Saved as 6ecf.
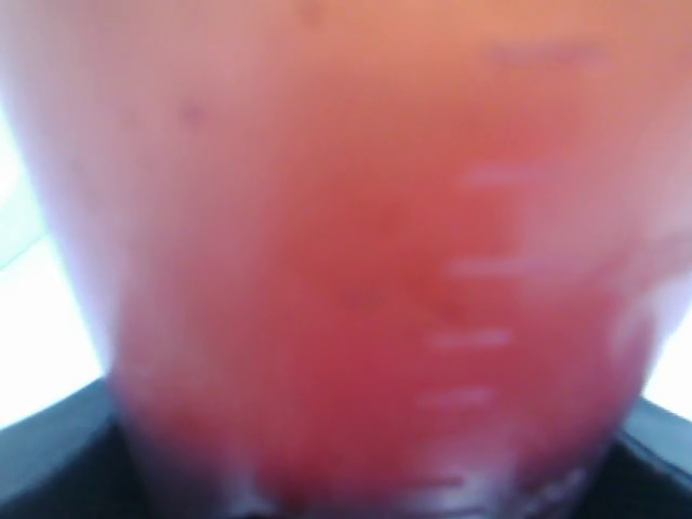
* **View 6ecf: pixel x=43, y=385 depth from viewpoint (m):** 0.29
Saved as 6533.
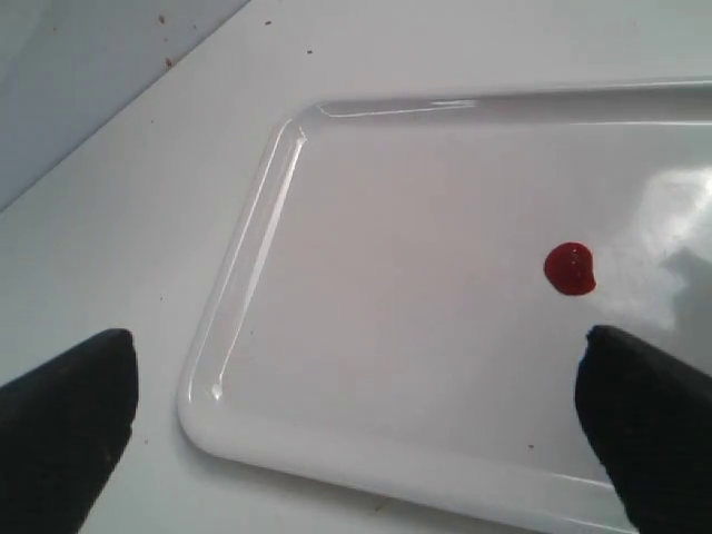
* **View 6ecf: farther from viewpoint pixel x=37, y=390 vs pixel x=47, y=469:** pixel x=37, y=390
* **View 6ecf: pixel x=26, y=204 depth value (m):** 0.34
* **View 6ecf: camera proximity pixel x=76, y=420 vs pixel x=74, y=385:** pixel x=76, y=420
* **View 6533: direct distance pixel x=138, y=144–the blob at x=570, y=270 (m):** 0.27
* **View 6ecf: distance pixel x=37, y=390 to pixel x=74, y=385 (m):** 0.02
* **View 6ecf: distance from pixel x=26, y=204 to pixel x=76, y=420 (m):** 0.31
